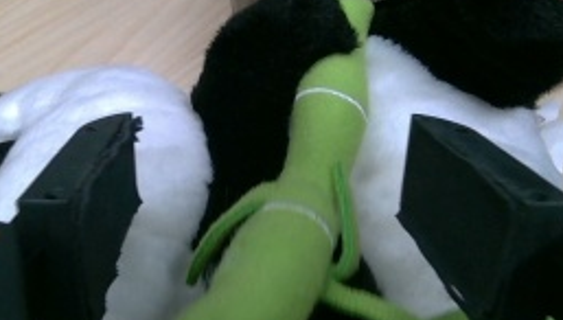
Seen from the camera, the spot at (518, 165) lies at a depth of eight centimetres.
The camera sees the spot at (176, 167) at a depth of twelve centimetres.
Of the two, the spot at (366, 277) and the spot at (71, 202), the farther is the spot at (366, 277).
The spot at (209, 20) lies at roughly twenty-eight centimetres from the camera.
